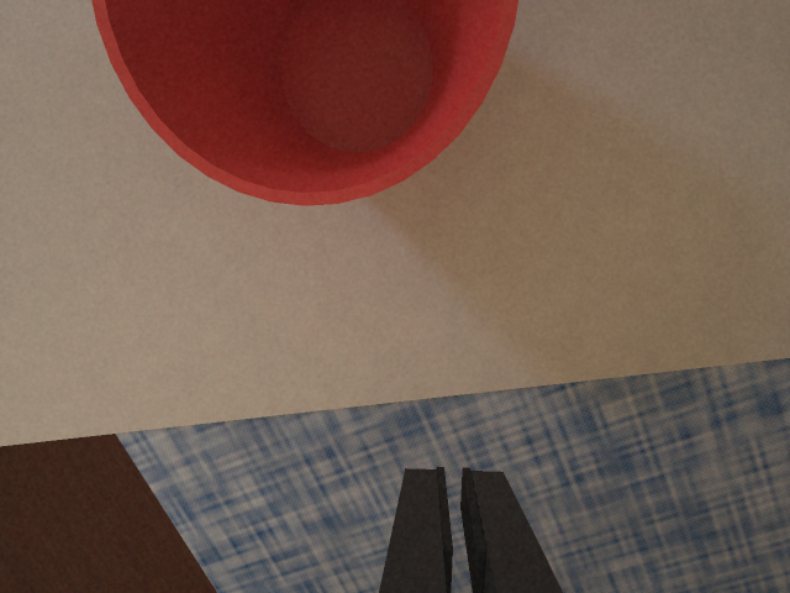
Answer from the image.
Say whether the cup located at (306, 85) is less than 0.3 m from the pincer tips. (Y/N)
Y
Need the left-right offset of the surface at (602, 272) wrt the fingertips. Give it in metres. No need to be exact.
0.07 m right
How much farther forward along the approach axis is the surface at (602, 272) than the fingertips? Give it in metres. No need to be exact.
About 0.10 m
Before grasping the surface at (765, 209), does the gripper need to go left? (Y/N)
N
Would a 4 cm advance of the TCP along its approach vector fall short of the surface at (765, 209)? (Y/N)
Y
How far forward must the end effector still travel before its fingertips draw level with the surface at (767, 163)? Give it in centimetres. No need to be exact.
About 9 cm
